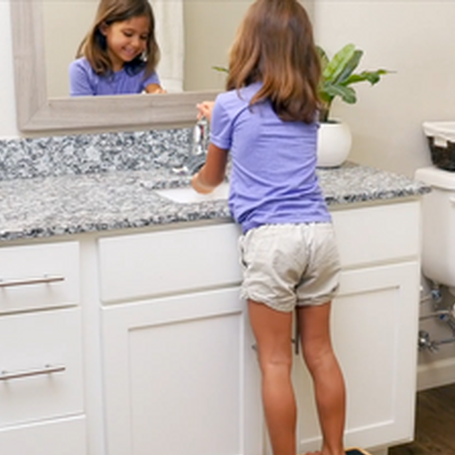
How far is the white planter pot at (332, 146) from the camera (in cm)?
275.8
